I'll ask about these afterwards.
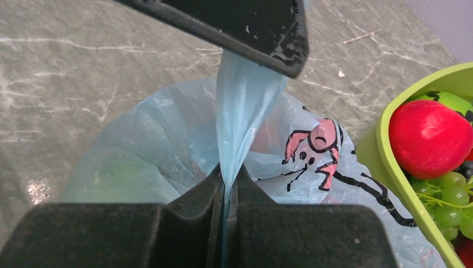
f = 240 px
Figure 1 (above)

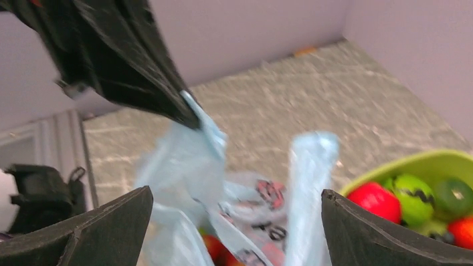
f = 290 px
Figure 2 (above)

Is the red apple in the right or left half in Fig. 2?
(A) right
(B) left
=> (A) right
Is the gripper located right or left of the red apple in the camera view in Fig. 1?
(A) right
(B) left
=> (B) left
